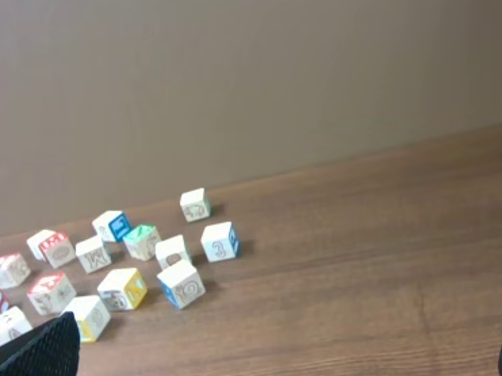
**What lateral offset separates the yellow-sided cube at (123, 286) from the gripper's fingertips? Give it in meters. No need to be exact. Answer in a sentence.**
In the left-right direction, the yellow-sided cube at (123, 286) is displaced from the claw by 0.16 meters to the left.

**so is the pale cube at (10, 323) left of the tool tip or what
True or false?**
true

